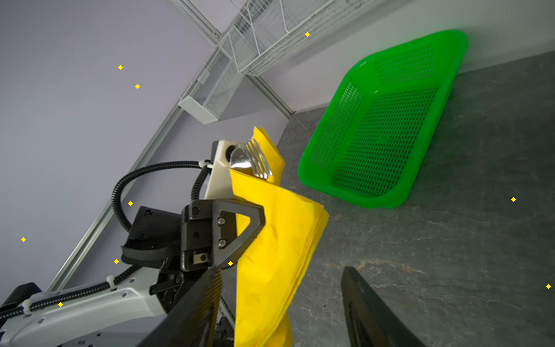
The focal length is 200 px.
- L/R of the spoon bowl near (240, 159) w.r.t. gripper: Left.
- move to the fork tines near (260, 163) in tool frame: 1.7cm to the left / 0.6cm up / 10.6cm forward.
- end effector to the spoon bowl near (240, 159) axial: 12.6cm.
